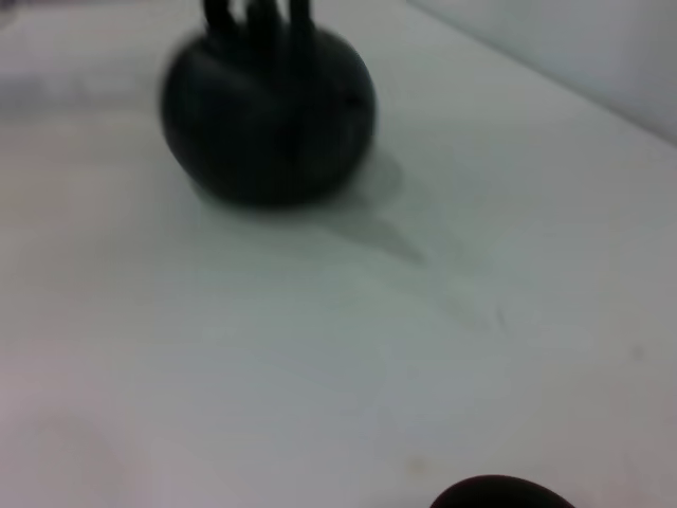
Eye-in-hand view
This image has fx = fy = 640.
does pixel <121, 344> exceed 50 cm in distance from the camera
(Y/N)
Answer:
N
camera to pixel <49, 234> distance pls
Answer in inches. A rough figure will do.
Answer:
15 in
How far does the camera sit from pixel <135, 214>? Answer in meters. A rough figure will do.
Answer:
0.39 m
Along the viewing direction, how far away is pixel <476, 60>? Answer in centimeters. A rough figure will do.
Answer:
60 cm
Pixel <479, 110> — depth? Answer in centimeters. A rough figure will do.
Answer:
51 cm
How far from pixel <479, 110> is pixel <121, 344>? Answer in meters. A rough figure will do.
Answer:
0.34 m
